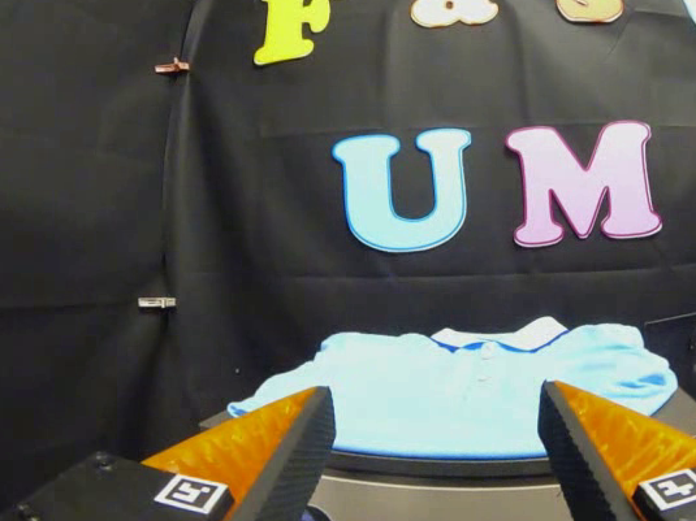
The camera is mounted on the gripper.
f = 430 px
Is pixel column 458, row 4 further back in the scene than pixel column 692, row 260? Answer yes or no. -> yes
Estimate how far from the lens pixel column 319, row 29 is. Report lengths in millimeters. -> around 1019 millimeters
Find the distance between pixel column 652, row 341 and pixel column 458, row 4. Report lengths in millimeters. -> around 1033 millimeters
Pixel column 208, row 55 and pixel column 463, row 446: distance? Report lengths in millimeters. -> around 1321 millimeters
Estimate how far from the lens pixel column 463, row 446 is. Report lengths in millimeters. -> around 268 millimeters
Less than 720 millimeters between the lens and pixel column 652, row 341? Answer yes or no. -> yes
